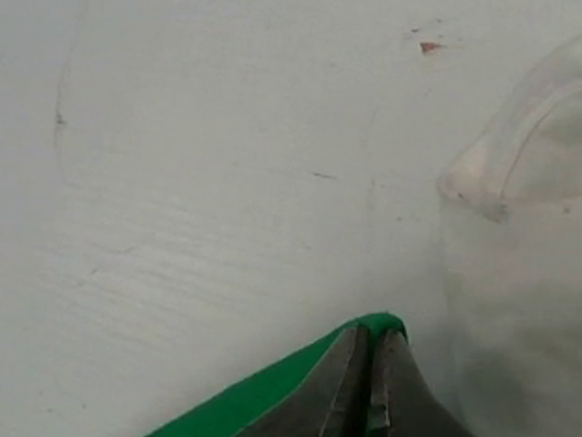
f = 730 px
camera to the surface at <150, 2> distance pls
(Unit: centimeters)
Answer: 26.2
